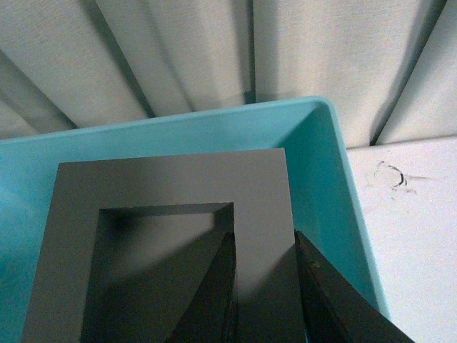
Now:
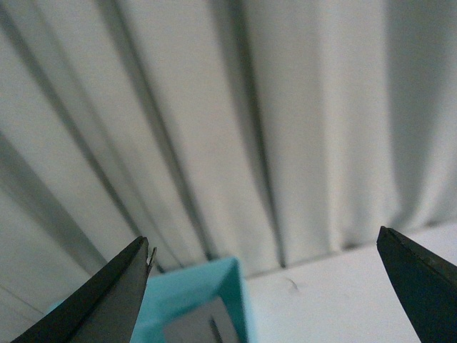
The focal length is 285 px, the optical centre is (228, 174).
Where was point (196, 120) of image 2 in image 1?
out of view
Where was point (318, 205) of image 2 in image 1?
out of view
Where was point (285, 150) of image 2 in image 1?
out of view
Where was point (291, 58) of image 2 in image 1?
out of view
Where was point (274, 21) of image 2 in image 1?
out of view
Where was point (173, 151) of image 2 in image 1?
out of view
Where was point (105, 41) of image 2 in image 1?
out of view
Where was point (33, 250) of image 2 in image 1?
out of view
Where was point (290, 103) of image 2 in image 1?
out of view
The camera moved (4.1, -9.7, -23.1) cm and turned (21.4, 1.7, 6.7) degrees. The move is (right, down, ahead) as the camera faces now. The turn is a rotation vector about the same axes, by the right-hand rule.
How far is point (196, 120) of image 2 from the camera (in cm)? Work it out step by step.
Match in image 1: out of view, so can't triangulate
Depth: about 31.2 cm
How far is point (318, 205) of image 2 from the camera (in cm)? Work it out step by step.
Match in image 1: out of view, so can't triangulate
Depth: about 41.6 cm
